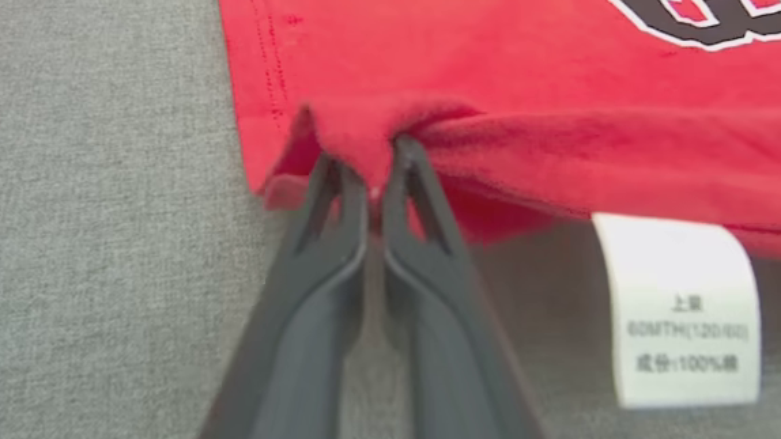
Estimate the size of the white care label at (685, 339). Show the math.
Real size ~ 3.0 cm
Edges: (671, 221), (694, 406)
Apparent size = sqrt((694 - 671)**2 + (406 - 221)**2) = 186 px
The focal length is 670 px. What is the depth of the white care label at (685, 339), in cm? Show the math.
Distance = focal length * real size / apparent size = 670 * 3.0 / 186 = 10.8 cm
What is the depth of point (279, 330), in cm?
7.0
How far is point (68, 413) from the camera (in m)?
0.154
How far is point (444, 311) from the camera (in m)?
0.072
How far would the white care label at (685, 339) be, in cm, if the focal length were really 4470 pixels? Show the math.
Distance = focal length * real size / apparent size = 4470 * 3.0 / 186 = 72.1 cm
